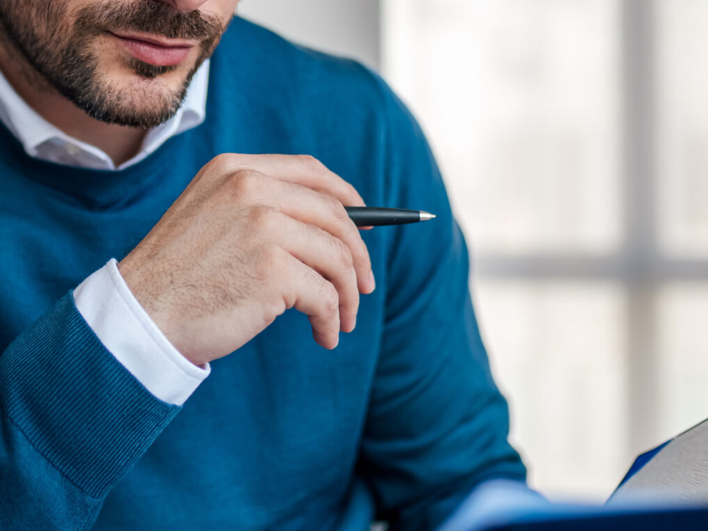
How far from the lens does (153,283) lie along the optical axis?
2.56 ft

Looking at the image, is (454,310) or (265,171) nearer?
(265,171)

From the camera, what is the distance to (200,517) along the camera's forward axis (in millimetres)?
1045

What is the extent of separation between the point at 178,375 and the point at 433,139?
2.45m

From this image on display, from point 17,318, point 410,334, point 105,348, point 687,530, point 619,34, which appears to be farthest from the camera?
point 619,34

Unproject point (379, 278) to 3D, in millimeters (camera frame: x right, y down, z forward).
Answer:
(22, 12, 1169)

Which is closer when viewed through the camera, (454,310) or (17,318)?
(17,318)

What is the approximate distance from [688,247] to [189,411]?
7.48ft

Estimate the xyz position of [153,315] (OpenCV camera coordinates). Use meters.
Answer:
(-0.13, 0.03, 0.78)

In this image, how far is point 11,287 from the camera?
101 cm

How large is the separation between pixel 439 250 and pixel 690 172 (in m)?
2.03

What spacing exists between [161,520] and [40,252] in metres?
0.25

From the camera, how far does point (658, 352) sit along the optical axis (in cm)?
318

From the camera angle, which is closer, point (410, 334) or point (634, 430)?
point (410, 334)

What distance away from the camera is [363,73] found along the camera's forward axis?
1277 mm

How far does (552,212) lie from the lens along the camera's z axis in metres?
3.19

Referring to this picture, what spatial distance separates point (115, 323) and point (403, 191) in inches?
20.9

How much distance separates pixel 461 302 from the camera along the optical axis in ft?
4.12

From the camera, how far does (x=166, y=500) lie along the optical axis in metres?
1.03

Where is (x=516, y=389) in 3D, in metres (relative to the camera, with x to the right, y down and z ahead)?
(0.40, 0.31, 3.23)

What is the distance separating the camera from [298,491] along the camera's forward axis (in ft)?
3.67

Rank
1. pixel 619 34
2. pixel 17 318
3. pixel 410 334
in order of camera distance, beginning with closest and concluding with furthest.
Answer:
pixel 17 318, pixel 410 334, pixel 619 34

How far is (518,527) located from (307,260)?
33 centimetres
